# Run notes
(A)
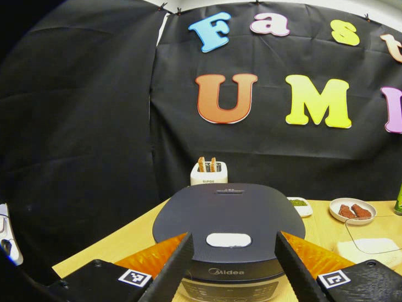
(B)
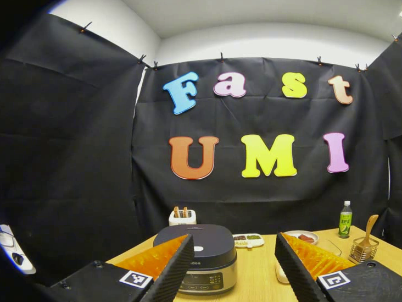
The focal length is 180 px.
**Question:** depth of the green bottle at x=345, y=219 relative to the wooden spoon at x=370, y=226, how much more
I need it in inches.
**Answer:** 9.8 in.

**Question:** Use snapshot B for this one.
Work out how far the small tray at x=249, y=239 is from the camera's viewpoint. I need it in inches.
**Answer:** 27.4 in.

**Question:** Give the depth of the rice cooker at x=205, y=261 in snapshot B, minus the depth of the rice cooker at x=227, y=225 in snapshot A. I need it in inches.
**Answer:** 3.8 in.

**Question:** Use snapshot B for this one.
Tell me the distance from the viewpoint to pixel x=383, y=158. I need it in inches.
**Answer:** 24.2 in.

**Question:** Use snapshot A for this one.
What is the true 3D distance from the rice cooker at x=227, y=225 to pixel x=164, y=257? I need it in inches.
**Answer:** 4.5 in.

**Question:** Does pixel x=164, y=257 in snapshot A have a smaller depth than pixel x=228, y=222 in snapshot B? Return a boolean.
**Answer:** True

